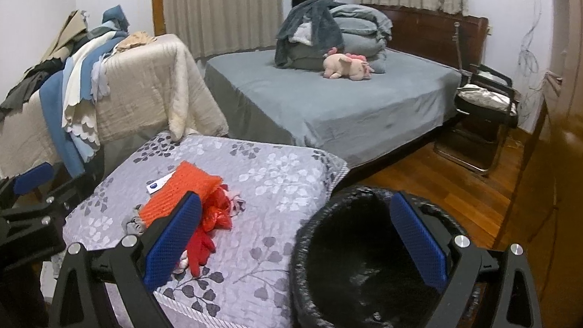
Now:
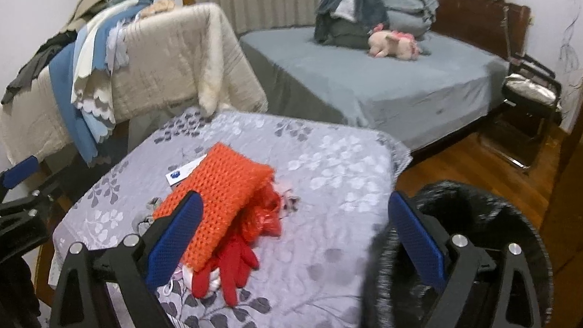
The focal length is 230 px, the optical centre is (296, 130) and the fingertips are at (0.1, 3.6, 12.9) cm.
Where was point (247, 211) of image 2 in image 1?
[205, 209]
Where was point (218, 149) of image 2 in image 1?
[184, 165]
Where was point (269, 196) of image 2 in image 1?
[221, 199]
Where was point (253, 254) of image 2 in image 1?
[211, 241]
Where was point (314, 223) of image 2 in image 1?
[256, 219]
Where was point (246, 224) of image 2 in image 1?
[205, 219]
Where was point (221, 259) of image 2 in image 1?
[188, 245]
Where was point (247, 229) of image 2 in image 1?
[206, 222]
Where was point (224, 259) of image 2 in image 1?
[190, 244]
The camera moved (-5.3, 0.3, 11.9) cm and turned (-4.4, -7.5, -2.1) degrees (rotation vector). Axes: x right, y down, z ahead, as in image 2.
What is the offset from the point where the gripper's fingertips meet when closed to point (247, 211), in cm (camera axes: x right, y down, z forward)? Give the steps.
In image 1: (205, 209)
Lens distortion: too large to triangulate
Depth by eye ≈ 28.1 cm
Right of the camera ≈ -6.3 cm
Down from the camera ≈ 10.5 cm
From the fingertips = (right, down, depth) - fingertips = (-6.3, 10.5, 28.1) - (0.1, 3.6, 12.9) = (-6.4, 6.9, 15.2) cm
Would closing now pinch that exact spot? no
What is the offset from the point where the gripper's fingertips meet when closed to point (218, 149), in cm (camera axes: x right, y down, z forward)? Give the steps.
In image 1: (184, 165)
Lens distortion: small
With the camera's turn undone = (184, 165) rotated by (4.4, 7.5, 2.1) degrees = (219, 142)
Disparity in y = 142 - 149 = -7 px, too small to triangulate
Depth by eye ≈ 29.0 cm
Right of the camera ≈ -10.3 cm
Down from the camera ≈ 2.4 cm
From the fingertips = (right, down, depth) - fingertips = (-10.3, 2.4, 29.0) - (0.1, 3.6, 12.9) = (-10.4, -1.2, 16.1) cm
Would closing now pinch that exact spot? no
